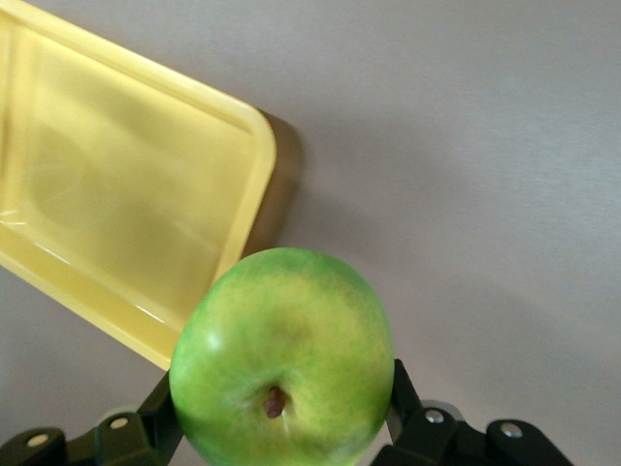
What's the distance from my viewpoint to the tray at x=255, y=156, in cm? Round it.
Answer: 30
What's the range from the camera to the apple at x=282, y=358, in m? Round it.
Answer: 0.11
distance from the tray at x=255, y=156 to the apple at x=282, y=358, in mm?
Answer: 218
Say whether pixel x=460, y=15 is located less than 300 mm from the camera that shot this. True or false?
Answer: True.
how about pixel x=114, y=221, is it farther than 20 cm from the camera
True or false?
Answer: True.
